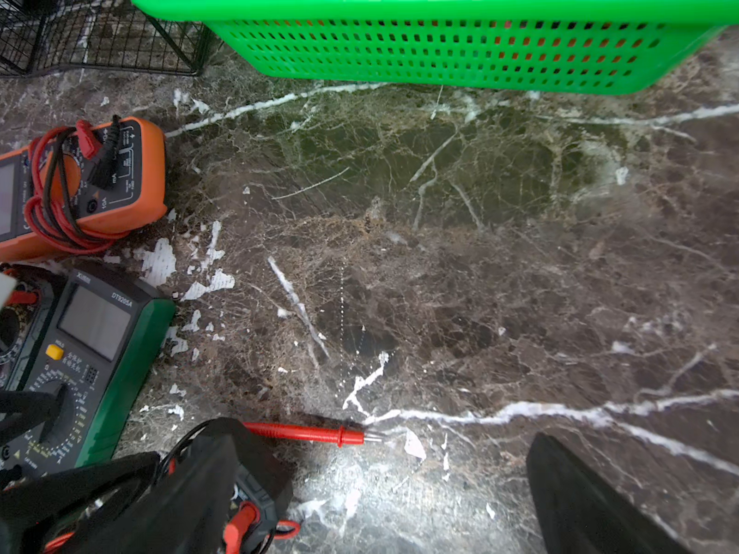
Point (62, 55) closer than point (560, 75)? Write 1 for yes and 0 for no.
0
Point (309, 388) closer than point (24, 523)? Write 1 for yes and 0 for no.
0
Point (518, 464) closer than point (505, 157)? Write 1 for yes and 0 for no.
1
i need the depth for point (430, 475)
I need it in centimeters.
19.5 centimetres
